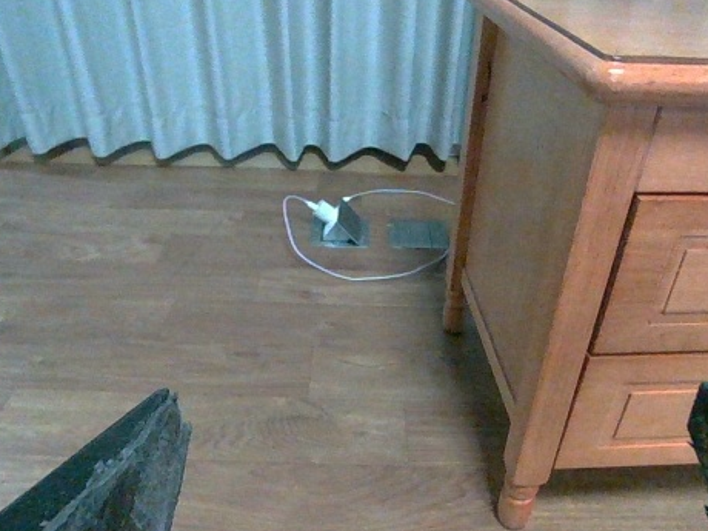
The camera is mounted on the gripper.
Guess how far the white charger at (x=322, y=210) is from the lens.
Options: 1264 millimeters | 1815 millimeters | 880 millimeters
Answer: 1264 millimeters
Which lies at the greater depth: pixel (x=588, y=245) or pixel (x=354, y=508)?
Options: pixel (x=588, y=245) | pixel (x=354, y=508)
Answer: pixel (x=354, y=508)
How far off is pixel (x=13, y=396) from whoever took this picture?
Options: 578 millimeters | 850 millimeters
Answer: 850 millimeters
Has pixel (x=76, y=243) got more than 2000 millimeters of space between it and the camera?
Options: Yes | No
Answer: No
Pixel (x=340, y=430) or pixel (x=93, y=256), farther from camera?
Options: pixel (x=340, y=430) | pixel (x=93, y=256)
Answer: pixel (x=93, y=256)
Estimate depth: pixel (x=596, y=507).
Options: 161 millimeters | 701 millimeters | 336 millimeters
Answer: 701 millimeters
